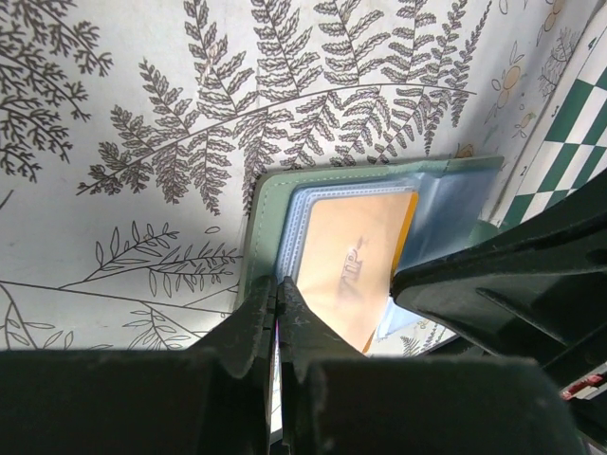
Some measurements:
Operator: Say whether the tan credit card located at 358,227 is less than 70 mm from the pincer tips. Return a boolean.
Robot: True
